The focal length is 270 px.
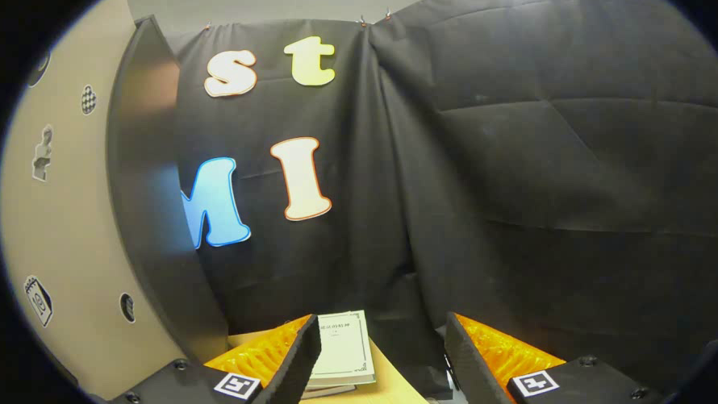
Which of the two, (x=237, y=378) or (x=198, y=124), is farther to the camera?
(x=198, y=124)

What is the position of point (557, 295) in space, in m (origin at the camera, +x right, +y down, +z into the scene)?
(0.528, 0.284, 0.496)

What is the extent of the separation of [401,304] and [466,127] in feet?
2.501

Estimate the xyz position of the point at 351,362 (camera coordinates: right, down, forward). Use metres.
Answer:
(-0.025, 0.394, 0.458)

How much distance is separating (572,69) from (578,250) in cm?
51.0

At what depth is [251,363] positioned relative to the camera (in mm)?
84

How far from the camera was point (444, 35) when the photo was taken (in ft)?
2.136

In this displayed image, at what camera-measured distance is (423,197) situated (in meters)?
0.836

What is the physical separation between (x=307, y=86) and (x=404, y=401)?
117.3 cm

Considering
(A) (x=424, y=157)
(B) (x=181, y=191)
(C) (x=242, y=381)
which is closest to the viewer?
(C) (x=242, y=381)

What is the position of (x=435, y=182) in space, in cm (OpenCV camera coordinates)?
(24.7, -7.3, 80.8)

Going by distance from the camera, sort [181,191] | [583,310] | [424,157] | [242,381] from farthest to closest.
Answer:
[424,157]
[181,191]
[583,310]
[242,381]

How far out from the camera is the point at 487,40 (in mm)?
536

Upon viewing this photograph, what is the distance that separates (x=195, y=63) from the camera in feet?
2.103

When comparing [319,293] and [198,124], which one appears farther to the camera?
[319,293]

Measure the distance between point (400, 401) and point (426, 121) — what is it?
0.915m

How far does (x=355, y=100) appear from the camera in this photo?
96.7cm

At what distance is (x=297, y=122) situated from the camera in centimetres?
88.8

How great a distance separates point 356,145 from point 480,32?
648 mm

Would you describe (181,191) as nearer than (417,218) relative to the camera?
Yes

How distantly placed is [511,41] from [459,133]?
14.47 inches

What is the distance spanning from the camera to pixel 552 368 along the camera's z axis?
0.056 meters

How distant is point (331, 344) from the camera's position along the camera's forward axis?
1.718ft
